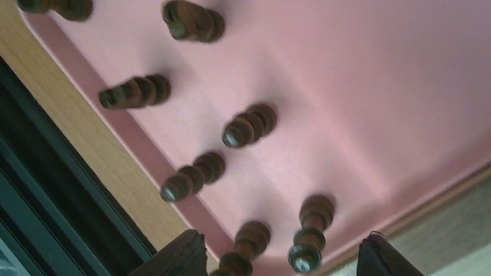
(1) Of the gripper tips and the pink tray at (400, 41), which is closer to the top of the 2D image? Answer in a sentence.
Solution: The pink tray at (400, 41) is closer to the top edge than the gripper tips.
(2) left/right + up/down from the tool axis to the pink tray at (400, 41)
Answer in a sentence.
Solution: Adjust 5.0 cm to the right and 4.1 cm up.
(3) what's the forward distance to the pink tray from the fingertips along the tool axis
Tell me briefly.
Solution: 8.2 cm.
